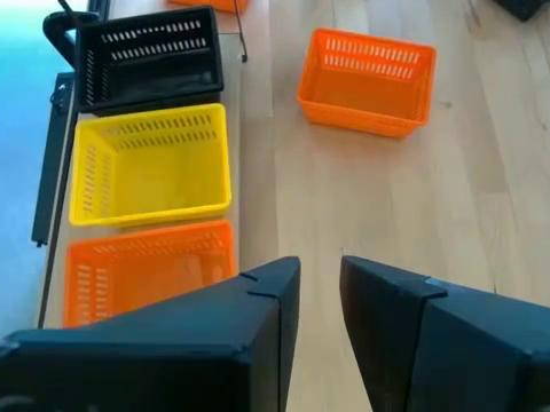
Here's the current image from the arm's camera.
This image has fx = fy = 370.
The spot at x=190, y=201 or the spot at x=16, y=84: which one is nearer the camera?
The spot at x=190, y=201.
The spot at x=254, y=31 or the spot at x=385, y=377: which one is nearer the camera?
The spot at x=385, y=377.
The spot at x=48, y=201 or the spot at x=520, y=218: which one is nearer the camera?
The spot at x=520, y=218.
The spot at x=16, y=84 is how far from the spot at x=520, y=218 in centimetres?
186.8 cm.
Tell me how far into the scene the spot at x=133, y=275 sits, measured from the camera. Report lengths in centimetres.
39.3 cm.
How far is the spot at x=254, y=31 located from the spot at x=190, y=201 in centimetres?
29.4 cm.
